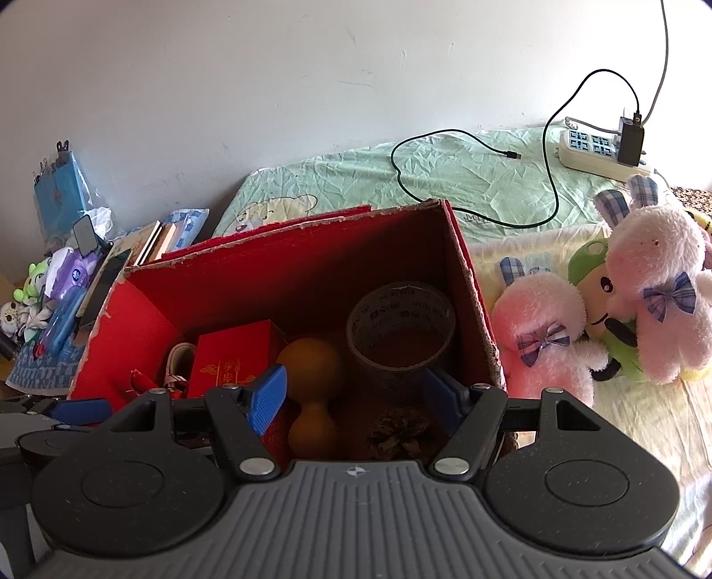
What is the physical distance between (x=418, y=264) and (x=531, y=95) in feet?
1.619

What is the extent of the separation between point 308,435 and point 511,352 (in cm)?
16.7

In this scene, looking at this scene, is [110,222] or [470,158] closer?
[470,158]

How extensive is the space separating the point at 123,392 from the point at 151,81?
1.951 ft

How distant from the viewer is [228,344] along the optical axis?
0.941 feet

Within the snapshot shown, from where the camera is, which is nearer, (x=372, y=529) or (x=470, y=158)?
(x=372, y=529)

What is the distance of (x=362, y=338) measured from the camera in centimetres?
28.0

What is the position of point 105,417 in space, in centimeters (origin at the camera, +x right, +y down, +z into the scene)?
(-18.4, 9.4, 17.5)

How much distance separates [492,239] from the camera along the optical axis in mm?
362

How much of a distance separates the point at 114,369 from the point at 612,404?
43.7cm

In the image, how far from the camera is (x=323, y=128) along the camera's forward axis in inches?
22.57

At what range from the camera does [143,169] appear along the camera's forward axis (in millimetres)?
618

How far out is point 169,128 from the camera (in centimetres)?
55.5

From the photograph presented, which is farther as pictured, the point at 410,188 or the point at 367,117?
the point at 367,117

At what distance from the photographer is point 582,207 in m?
0.368

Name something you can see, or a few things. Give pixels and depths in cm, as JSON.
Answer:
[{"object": "plush toys", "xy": [623, 311], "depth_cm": 18.7}]

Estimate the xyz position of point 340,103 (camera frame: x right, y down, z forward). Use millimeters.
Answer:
(-34, -335, 535)

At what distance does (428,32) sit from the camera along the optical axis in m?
0.425
